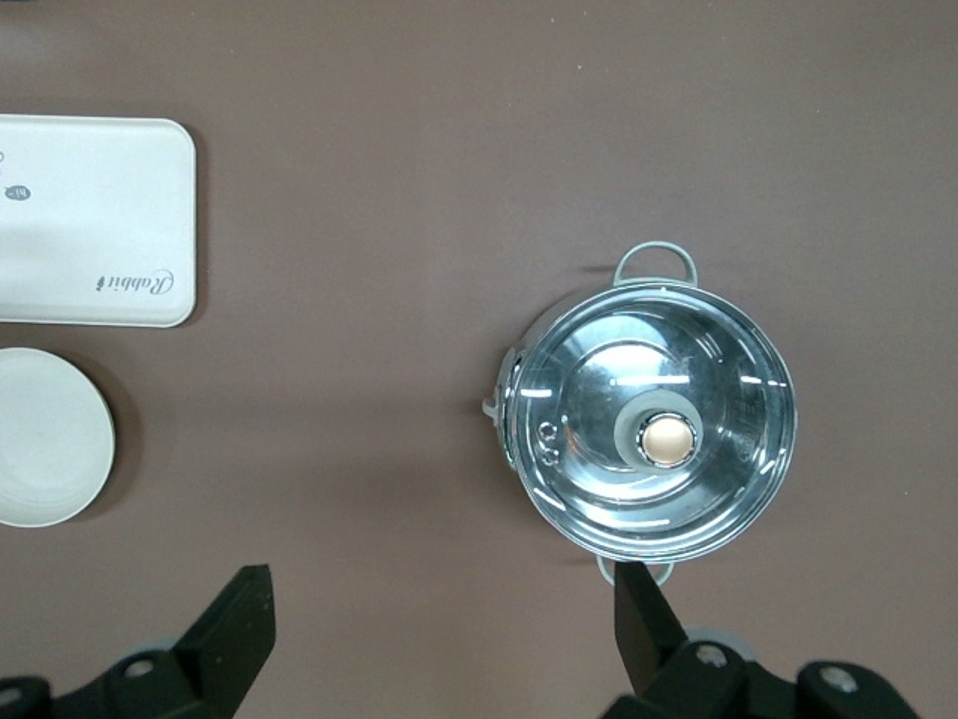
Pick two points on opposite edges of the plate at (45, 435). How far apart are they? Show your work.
True span ≈ 18.6 cm
Edge pixels: (58, 357), (58, 523)
Span in the image = 523 - 357 = 166 px
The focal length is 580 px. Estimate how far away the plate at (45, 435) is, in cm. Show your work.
Distance = focal length * true span / span in the image = 580 * 18.6 / 166 = 65.0 cm
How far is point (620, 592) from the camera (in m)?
0.14
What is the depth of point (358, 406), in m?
0.64
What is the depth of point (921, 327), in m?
0.60
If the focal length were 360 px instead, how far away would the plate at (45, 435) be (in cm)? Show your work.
Distance = focal length * true span / span in the image = 360 * 18.6 / 166 = 40.3 cm
